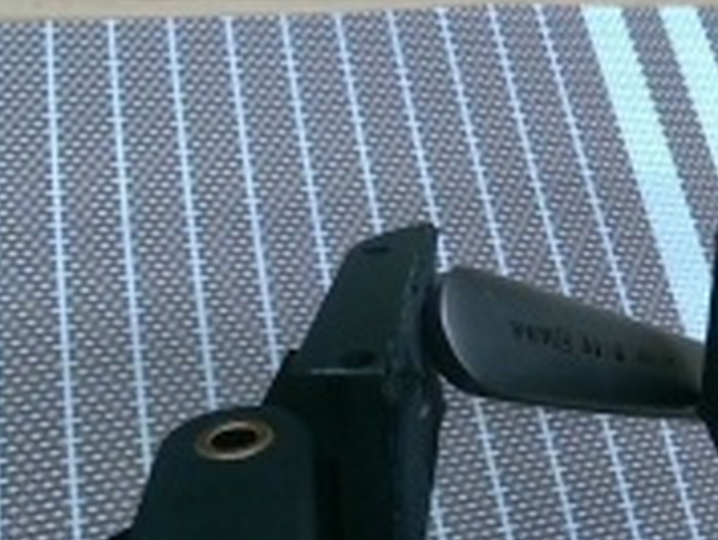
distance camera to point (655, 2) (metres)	0.24
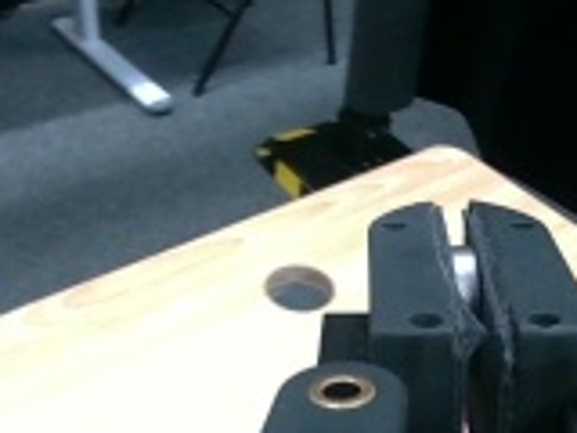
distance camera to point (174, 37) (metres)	2.38
